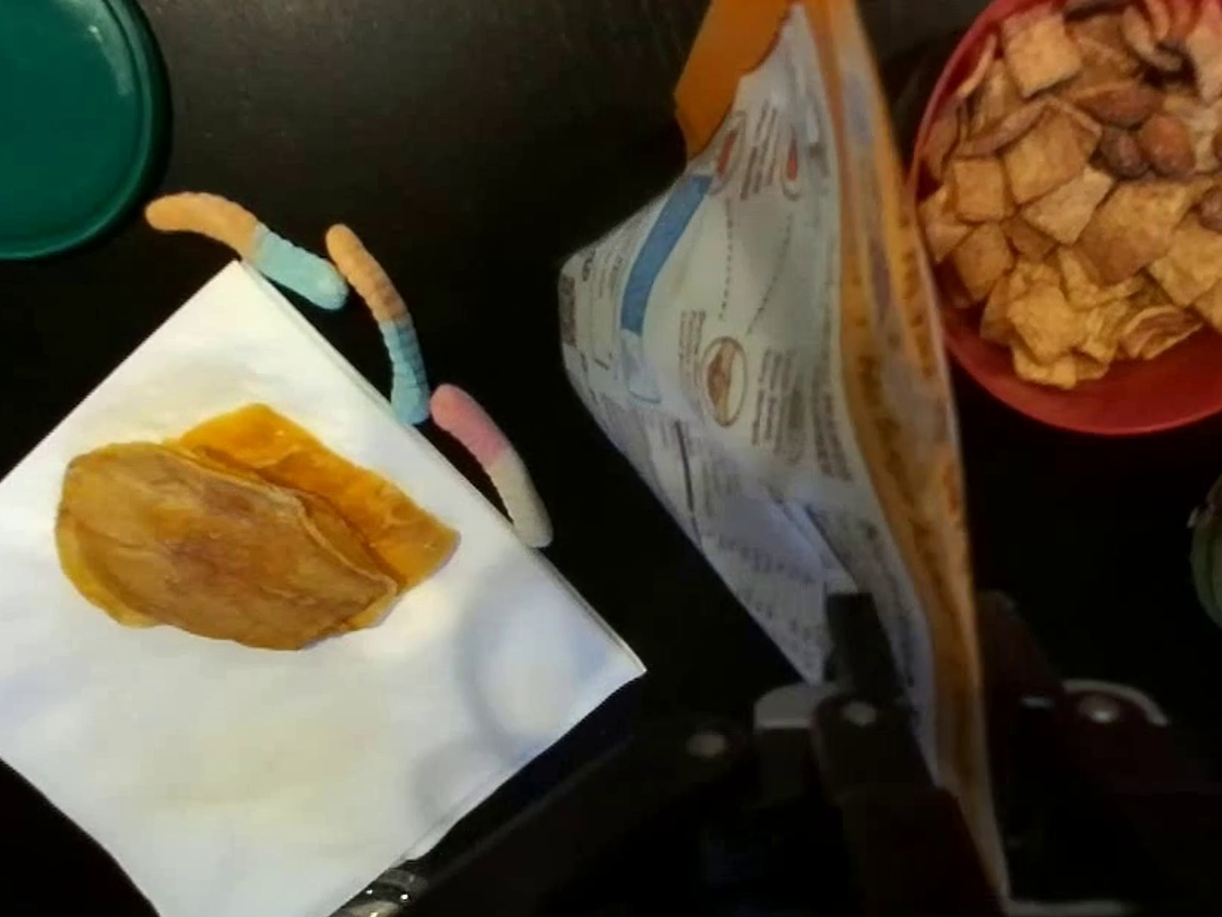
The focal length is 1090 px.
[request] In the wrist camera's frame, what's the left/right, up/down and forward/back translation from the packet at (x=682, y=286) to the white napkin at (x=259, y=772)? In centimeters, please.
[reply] 14.1 cm to the left, 11.9 cm down, 15.2 cm forward
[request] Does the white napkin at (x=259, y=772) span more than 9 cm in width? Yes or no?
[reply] Yes
